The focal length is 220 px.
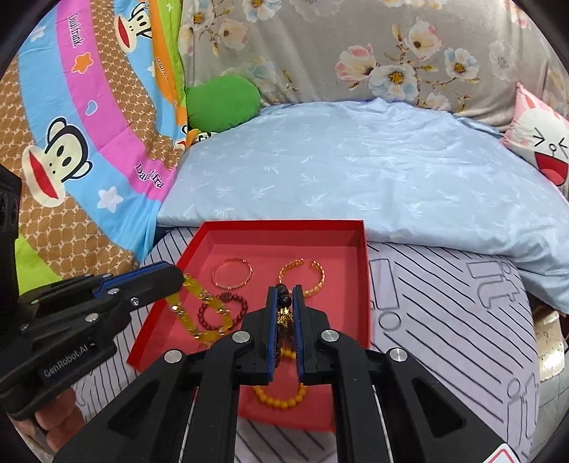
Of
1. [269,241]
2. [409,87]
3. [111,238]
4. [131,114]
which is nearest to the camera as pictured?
[269,241]

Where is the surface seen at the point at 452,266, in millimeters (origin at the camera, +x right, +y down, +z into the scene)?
(233, 37, 241)

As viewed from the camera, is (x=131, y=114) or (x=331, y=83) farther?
(x=331, y=83)

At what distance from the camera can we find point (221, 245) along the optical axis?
0.351 m

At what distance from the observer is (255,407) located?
16.9cm

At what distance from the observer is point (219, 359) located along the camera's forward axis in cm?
6.5

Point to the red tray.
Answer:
(363, 271)

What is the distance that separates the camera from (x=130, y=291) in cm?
9.3

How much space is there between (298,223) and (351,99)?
2.730ft

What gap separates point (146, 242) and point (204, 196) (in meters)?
0.156

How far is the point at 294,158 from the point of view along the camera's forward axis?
0.470 meters

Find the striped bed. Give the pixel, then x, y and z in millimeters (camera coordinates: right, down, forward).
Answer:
(445, 302), at (193, 76, 209)

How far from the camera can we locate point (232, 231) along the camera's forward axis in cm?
32.9

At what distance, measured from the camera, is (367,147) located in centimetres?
47.0

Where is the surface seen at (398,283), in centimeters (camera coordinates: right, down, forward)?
(14.1, 5.4, 24.6)

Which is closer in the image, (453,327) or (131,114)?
(453,327)

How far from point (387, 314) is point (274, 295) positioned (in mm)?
171

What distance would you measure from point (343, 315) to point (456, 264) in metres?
0.183

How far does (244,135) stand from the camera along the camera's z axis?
0.686m

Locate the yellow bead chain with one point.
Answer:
[223,314]
